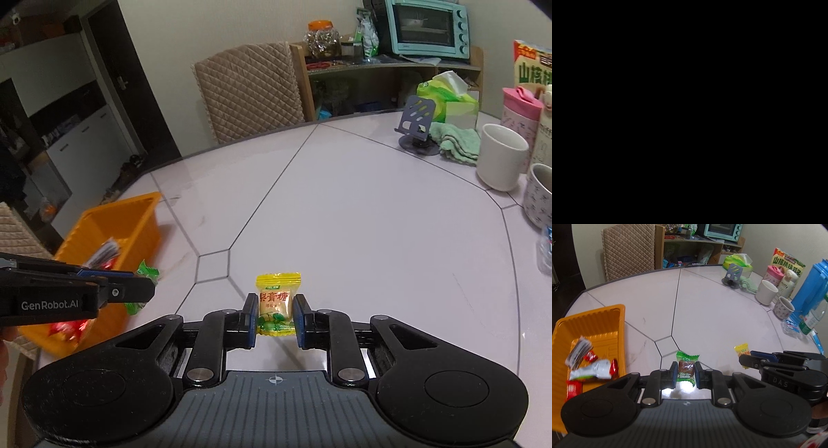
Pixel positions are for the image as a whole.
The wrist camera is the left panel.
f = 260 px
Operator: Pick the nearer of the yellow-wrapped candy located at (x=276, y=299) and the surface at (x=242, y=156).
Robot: The closer one is the yellow-wrapped candy located at (x=276, y=299).
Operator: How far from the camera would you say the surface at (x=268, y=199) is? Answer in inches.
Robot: Maybe 16 in.
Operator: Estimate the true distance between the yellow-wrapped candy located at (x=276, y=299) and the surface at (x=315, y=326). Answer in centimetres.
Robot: Around 5 cm, point to point.
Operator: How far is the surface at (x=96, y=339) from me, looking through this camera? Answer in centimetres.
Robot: That's 22 cm.
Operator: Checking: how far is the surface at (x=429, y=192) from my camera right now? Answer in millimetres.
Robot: Roughly 325 mm from the viewpoint.
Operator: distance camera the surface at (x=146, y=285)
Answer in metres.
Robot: 0.17 m.
